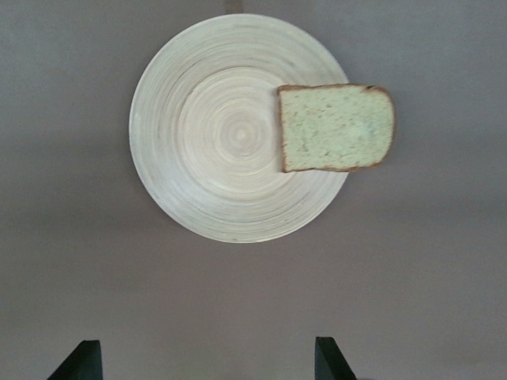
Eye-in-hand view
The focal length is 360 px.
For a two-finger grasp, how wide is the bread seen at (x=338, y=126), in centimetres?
About 13.9 centimetres

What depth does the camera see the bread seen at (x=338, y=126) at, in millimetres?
About 458 millimetres

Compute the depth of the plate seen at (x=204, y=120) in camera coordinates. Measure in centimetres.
About 50.2 centimetres

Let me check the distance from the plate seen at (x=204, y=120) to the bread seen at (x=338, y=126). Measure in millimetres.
About 180 millimetres

